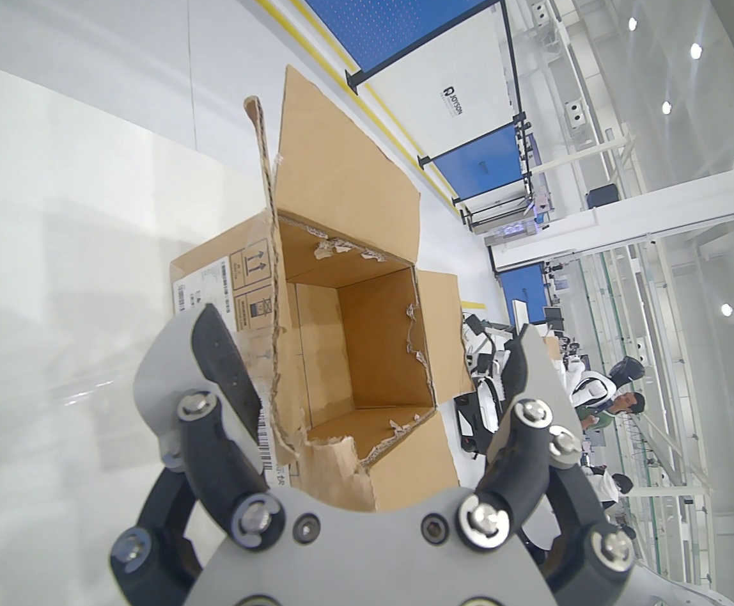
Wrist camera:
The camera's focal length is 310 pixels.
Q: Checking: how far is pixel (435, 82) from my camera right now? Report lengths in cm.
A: roughly 246.2 centimeters
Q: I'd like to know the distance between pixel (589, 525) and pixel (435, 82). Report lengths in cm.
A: roughly 306.3 centimeters
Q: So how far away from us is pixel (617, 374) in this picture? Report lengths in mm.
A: roughly 2440 millimeters
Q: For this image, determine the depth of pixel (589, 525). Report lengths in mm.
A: roughly 64 millimeters
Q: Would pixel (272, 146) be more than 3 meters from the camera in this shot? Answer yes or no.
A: no
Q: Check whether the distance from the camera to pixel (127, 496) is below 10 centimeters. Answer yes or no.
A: no
